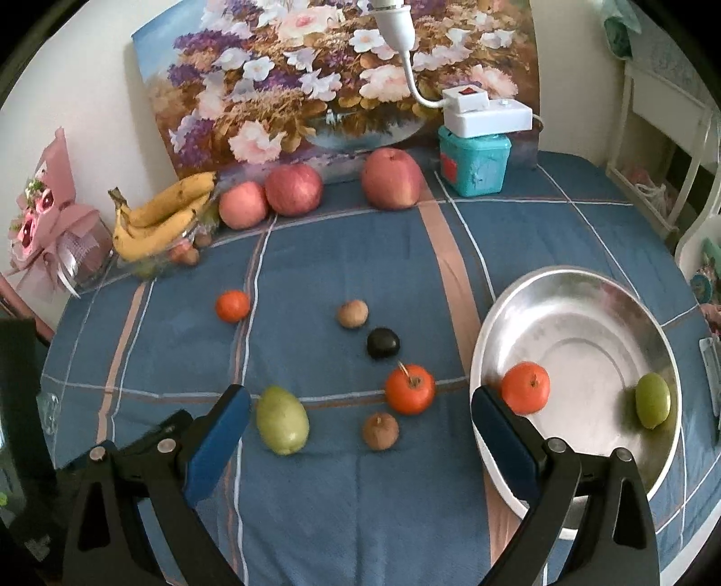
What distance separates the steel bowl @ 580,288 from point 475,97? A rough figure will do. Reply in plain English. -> Looks like 227 mm.
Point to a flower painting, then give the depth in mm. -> 342,77, 263 mm
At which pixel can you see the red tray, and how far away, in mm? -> I can't answer that: there isn't a red tray in the photo.
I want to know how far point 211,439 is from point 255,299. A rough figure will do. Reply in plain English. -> roughly 218 mm
